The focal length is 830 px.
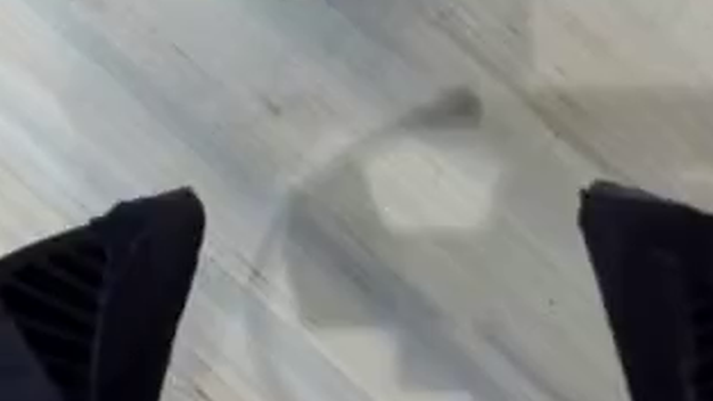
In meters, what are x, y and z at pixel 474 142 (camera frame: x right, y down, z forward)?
(0.052, -0.026, 0.363)

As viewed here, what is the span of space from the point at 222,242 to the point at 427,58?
0.411 ft

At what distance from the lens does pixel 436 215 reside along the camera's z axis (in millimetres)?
370

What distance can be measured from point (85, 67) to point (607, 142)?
9.28 inches

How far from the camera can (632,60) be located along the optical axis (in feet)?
1.148

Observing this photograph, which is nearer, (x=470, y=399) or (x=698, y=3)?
(x=698, y=3)

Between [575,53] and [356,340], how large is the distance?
161 mm

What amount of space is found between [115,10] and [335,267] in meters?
0.153

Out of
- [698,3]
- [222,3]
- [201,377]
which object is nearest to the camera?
[698,3]

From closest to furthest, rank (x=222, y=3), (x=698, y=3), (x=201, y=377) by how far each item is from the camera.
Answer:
(x=698, y=3), (x=222, y=3), (x=201, y=377)

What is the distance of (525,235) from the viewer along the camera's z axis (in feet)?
1.203

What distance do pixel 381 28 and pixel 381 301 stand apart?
0.122 metres

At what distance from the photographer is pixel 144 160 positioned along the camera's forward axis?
1.259ft

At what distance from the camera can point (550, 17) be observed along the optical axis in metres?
0.352

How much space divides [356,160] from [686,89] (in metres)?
0.146

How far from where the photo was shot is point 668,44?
347 millimetres

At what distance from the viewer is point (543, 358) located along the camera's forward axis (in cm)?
37.3

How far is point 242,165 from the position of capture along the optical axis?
1.241 ft

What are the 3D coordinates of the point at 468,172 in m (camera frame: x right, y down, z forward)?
(0.049, -0.013, 0.366)

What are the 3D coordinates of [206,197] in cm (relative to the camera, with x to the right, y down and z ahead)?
(-6.8, -0.2, 38.3)

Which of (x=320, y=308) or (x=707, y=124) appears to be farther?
(x=320, y=308)

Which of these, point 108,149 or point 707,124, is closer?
point 707,124

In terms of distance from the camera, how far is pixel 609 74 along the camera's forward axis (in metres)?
0.352
